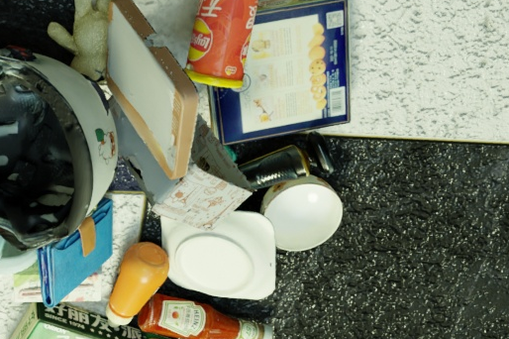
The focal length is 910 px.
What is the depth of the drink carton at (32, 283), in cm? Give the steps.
Edge pixels: (12, 283), (99, 281)
Physical size ≈ 12.0 cm
Size in pixels = √((99 - 12)² + (283 - 281)²) = 87 px
Depth = focal length · physical size / size in pixels = 910 · 12.0 / 87 = 125.5 cm
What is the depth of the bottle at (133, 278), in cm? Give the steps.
Edge pixels: (151, 242), (123, 325)
Physical size ≈ 12.4 cm
Size in pixels = √((151 - 123)² + (325 - 242)²) = 88 px
Depth = focal length · physical size / size in pixels = 910 · 12.4 / 88 = 128.2 cm
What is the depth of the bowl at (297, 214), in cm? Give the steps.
Edge pixels: (260, 211), (343, 211)
Physical size ≈ 11.4 cm
Size in pixels = 343 - 260 = 83 px
Depth = focal length · physical size / size in pixels = 910 · 11.4 / 83 = 125.0 cm
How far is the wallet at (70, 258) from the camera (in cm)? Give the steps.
Edge pixels: (110, 199), (46, 306)
Physical size ≈ 16.4 cm
Size in pixels = √((110 - 46)² + (306 - 199)²) = 125 px
Depth = focal length · physical size / size in pixels = 910 · 16.4 / 125 = 119.4 cm
